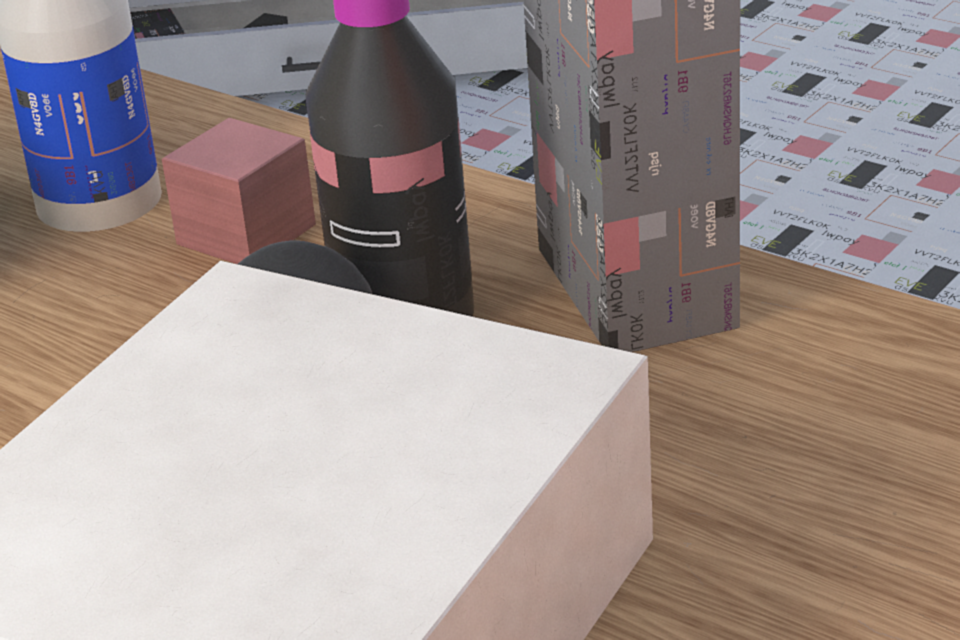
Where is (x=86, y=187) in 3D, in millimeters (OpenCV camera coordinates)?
(-185, -62, 938)

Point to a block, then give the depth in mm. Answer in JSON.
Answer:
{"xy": [239, 190], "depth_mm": 886}

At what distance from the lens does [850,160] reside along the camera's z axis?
8.291 ft

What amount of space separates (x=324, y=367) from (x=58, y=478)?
100mm

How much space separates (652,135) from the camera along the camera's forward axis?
2.554ft

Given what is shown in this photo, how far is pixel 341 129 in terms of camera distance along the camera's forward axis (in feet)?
2.596

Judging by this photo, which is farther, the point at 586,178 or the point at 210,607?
the point at 586,178

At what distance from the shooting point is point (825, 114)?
263.9 centimetres

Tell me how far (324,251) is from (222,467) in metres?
0.169

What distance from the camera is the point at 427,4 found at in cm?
299.7

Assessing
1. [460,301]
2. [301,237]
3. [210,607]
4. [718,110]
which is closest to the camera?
[210,607]

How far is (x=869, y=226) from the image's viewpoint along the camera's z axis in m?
2.385

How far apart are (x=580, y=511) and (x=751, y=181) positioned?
6.184ft

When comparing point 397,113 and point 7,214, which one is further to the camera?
point 7,214

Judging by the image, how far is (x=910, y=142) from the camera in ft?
8.388

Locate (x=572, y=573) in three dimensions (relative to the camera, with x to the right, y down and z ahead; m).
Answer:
(0.031, 0.084, 0.659)

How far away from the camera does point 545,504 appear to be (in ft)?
2.054

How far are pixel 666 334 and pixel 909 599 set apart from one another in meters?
0.182
